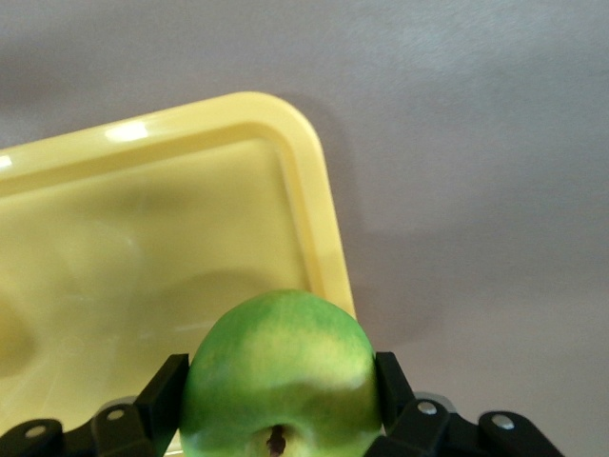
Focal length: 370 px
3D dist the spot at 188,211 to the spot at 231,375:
12.4 cm
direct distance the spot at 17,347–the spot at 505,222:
33.4 cm
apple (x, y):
282,367
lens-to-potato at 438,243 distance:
No potato visible
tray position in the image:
143,228
